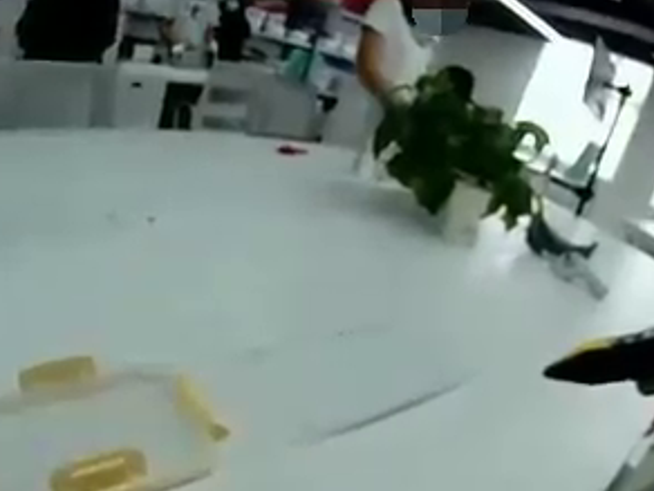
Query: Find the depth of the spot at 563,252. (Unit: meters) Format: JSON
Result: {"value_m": 0.973}
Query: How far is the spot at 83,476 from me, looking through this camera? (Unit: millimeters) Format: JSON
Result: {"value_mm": 212}
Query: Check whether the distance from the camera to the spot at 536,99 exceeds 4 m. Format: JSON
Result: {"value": true}
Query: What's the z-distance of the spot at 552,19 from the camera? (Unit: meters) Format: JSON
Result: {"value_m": 5.151}
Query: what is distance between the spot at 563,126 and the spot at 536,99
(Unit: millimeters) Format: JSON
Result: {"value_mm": 529}
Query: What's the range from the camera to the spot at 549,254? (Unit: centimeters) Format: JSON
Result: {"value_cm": 99.6}
